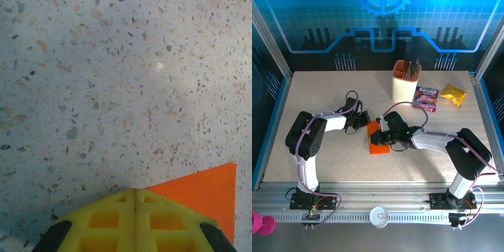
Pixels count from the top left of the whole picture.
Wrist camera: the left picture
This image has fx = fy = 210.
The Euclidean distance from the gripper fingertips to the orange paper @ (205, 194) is 2.1 inches.
